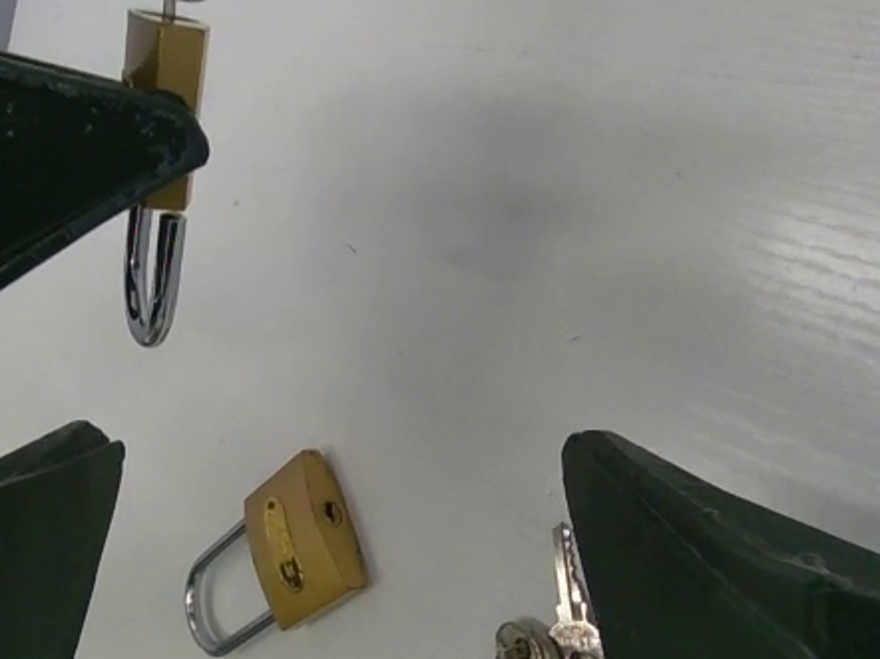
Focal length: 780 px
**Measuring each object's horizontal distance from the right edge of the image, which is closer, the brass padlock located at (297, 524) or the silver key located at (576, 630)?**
the silver key

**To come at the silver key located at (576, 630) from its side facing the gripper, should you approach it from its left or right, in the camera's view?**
left

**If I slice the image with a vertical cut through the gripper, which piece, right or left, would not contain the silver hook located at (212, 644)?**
right

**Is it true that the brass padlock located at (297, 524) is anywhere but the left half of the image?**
no

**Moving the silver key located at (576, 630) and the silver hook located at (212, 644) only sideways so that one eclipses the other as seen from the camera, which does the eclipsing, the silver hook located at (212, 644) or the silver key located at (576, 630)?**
the silver key

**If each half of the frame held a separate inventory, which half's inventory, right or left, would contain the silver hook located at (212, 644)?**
left

